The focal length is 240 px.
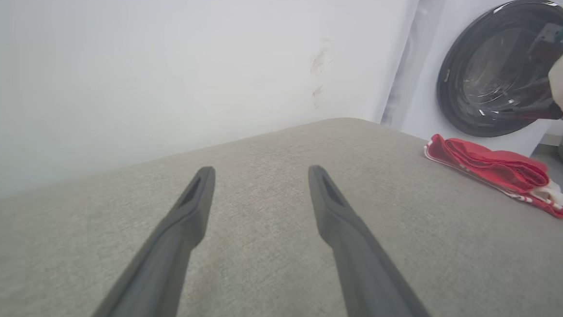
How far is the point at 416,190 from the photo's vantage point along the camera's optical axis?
0.305 meters

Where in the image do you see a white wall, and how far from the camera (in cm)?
[156,61], 40.4 cm

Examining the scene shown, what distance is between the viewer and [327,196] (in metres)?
0.086

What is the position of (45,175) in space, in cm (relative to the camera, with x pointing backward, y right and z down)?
(-35.4, -38.2, 2.9)

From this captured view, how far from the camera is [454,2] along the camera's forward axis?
79.2 cm

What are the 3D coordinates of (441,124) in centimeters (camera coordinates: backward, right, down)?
(-97.0, 64.9, -14.0)

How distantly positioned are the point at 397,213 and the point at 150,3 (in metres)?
0.470

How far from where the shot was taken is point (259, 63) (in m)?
0.549

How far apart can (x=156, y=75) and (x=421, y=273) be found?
469 millimetres

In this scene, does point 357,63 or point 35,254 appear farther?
point 357,63

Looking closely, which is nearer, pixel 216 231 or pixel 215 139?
pixel 216 231

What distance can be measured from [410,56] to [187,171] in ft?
3.282

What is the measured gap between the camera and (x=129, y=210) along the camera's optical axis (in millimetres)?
216

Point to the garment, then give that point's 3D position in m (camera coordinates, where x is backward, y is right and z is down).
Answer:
[495,174], at (-0.324, 0.292, 0.023)

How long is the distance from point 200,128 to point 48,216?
1.094 ft

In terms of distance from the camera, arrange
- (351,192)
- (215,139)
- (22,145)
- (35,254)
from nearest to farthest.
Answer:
(35,254)
(351,192)
(22,145)
(215,139)

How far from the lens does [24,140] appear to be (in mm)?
320

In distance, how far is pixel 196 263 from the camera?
0.174 m

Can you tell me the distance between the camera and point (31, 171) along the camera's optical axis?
0.339 m
